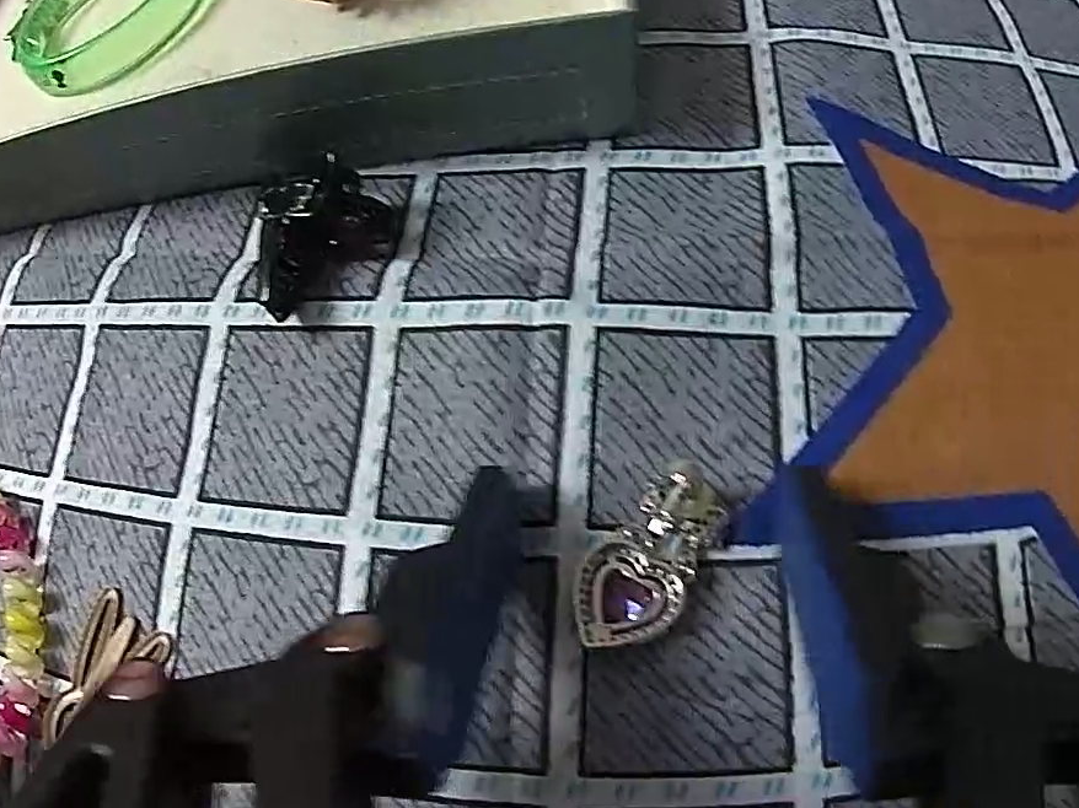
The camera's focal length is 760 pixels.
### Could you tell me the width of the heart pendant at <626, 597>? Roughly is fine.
18 millimeters

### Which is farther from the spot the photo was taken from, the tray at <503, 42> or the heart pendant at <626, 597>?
the tray

